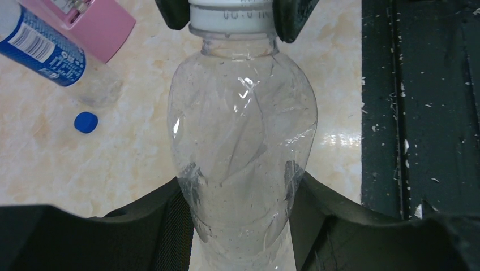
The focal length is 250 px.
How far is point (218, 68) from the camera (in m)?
0.080
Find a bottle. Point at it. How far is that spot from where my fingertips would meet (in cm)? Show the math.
Where the fingertips would meet: pixel (244, 167), depth ≈ 14.9 cm
Bottle: pixel (35, 46), depth ≈ 24.4 cm
Forward = object depth - fingertip depth = 24.4 - 14.9 = 9.5 cm
Right of the fingertips ≈ -21.0 cm
Down from the fingertips ≈ -10.9 cm
Total distance = √(forward² + right² + down²) = √(9.5² + (-21.0)² + (-10.9)²) = 25.5 cm
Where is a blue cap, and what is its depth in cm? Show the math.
Pixel: (85, 122)
Edges: (76, 117), (95, 127)
Size in pixels = √((95 - 76)² + (127 - 117)²) = 21 px
Physical size ≈ 3.1 cm
Depth = focal length · physical size / size in pixels = 250 · 3.1 / 21 = 36.9 cm
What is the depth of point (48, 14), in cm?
32.4
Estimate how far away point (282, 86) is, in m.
0.089
